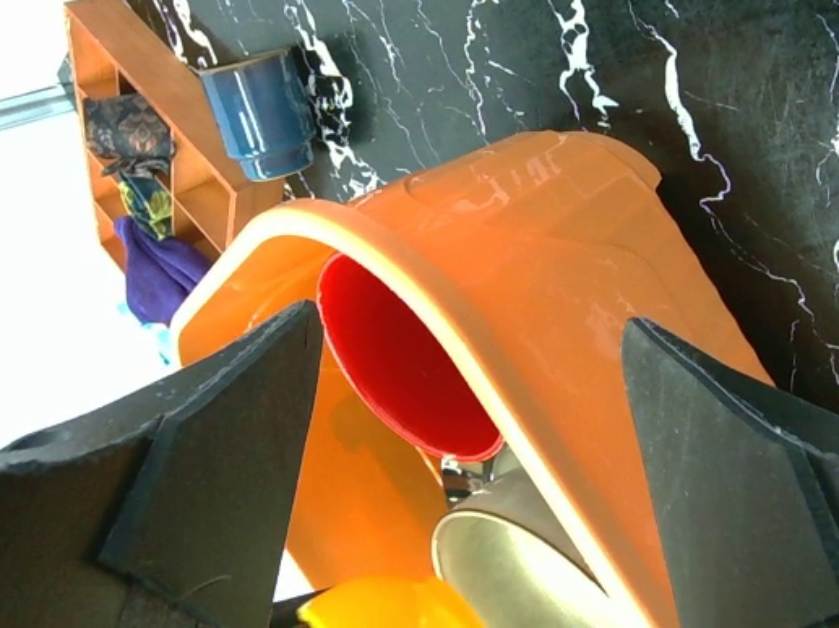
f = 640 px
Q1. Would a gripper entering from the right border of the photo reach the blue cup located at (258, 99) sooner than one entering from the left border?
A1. no

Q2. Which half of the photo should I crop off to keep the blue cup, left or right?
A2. right

